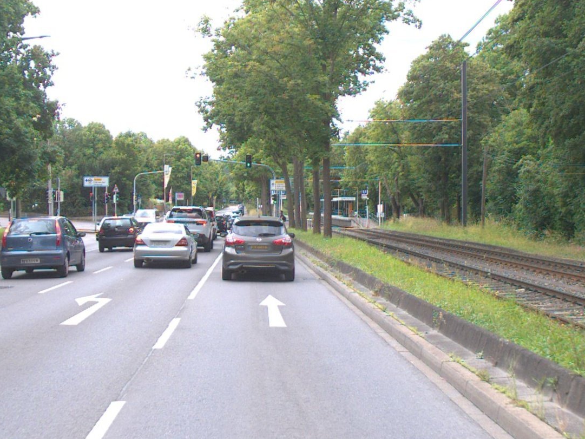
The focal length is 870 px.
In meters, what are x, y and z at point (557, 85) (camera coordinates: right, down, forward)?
(10.48, -5.03, 34.61)

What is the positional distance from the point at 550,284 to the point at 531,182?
28.4 metres

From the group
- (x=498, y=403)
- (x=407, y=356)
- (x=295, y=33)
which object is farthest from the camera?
(x=295, y=33)

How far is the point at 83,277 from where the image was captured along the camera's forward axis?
21903mm

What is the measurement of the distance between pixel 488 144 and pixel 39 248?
39449 mm

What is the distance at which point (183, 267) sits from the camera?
86.2 ft

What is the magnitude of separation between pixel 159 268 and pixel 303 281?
21.0ft

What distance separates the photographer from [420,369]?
905 centimetres

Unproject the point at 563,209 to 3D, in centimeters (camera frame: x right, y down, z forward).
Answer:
(1407, -52, 4551)

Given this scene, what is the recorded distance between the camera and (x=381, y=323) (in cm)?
1296

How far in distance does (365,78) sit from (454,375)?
133 ft

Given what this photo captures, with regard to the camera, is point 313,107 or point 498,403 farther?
point 313,107

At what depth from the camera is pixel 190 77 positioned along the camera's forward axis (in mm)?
38003

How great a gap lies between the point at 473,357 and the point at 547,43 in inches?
1041

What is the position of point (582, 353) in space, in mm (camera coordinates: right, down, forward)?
(2402, 1056, 7271)

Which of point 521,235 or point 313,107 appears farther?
point 521,235

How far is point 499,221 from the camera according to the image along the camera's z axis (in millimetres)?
57356

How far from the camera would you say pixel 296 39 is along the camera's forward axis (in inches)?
1613

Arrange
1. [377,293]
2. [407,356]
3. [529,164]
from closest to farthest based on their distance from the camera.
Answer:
[407,356] → [377,293] → [529,164]

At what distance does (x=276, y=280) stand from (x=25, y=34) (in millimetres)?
28695

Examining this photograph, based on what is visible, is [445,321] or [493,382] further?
[445,321]

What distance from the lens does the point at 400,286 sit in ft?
49.5

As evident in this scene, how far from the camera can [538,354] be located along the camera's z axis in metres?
7.65
